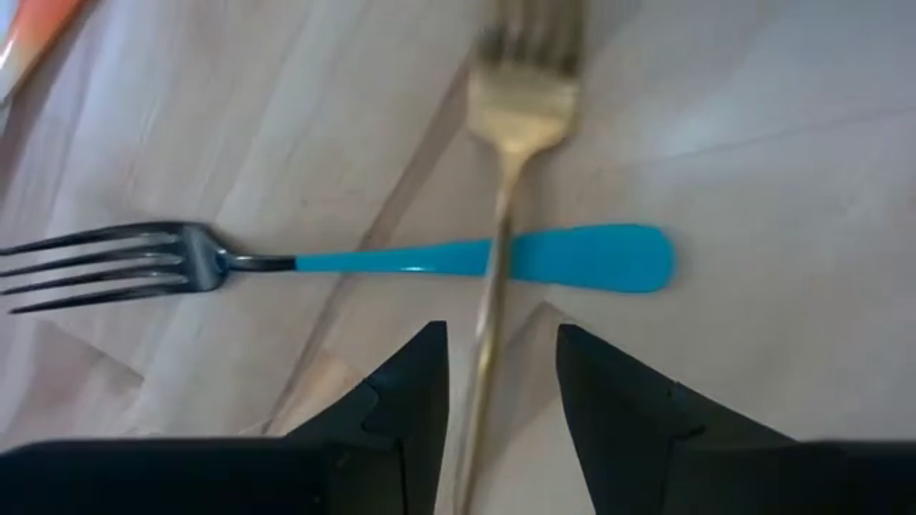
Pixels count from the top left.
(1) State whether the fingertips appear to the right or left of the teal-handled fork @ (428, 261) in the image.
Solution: Right
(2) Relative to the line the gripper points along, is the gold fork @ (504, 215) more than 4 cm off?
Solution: No
